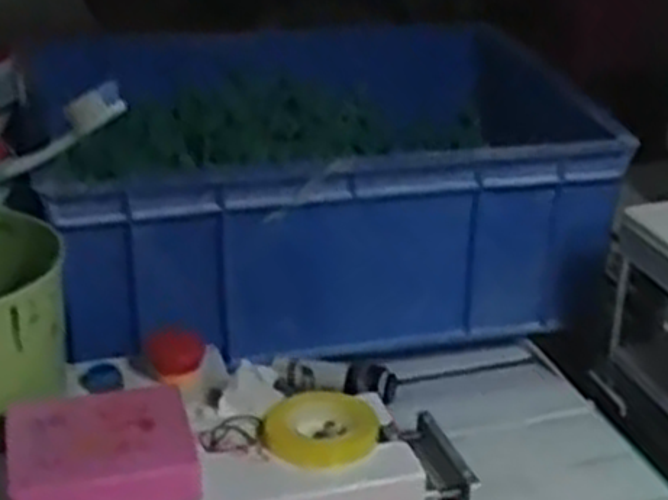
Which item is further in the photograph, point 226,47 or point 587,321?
point 226,47

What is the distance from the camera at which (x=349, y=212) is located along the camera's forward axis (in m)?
0.64

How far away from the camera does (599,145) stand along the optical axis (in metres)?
0.67

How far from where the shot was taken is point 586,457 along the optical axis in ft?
1.90

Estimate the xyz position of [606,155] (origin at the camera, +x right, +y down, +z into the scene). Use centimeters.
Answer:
(15.7, -5.4, 66.9)

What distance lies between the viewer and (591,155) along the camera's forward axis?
66.7 centimetres

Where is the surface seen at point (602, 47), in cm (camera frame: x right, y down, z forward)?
(27.6, -20.8, 119.9)

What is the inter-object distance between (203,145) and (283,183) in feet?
0.75

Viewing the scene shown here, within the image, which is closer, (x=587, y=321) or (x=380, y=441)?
(x=380, y=441)

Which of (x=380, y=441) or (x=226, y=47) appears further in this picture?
(x=226, y=47)

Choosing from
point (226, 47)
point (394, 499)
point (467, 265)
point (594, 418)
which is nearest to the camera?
point (394, 499)

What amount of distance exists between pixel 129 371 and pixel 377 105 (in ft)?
1.20

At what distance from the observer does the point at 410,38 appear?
35.16 inches

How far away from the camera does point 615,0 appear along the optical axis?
1.27 metres

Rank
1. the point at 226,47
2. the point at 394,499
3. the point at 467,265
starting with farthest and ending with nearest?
the point at 226,47, the point at 467,265, the point at 394,499

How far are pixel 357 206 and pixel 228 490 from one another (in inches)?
8.08

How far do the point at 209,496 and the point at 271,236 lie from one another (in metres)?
0.19

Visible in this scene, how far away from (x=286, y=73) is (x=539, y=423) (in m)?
0.35

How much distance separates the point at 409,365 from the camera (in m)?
0.68

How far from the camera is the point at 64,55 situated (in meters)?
0.81

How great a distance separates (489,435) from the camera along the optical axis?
597 millimetres

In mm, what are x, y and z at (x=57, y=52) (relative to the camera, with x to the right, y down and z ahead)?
(-188, -134, 805)

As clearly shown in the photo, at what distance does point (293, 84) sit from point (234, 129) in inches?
2.14
